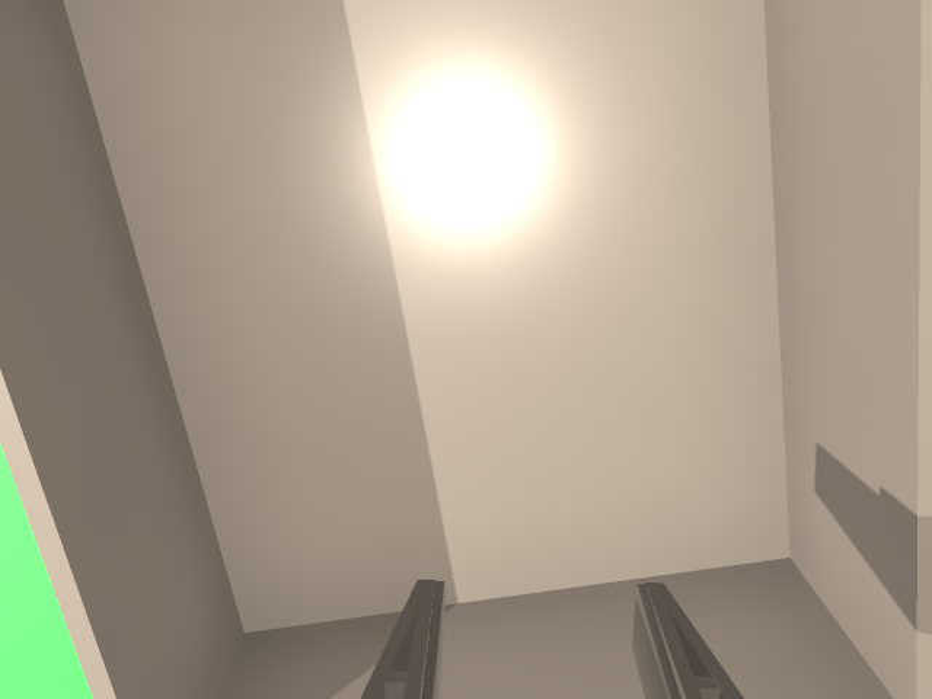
Query: In gripper-forward terms, how far away is the bin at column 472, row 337 from the tips?
Result: 4.8 inches
Query: In gripper-forward terms, how far away is the spot at column 490, row 255 from the tips?
Result: 4.9 inches
Query: In gripper-forward terms, how far away is the spot at column 605, row 495 from the tips?
Result: 4.8 inches
Query: In gripper-forward terms, how far away is the spot at column 187, row 275 from the tips?
Result: 4.7 inches
Query: Looking at the wrist camera feed, what's the up/down separation between the bin and the gripper's pointing line?
Result: 0.8 inches up
Query: What is the lateral distance, with direction, from the gripper tips to the bin?
Result: 0.7 inches to the left
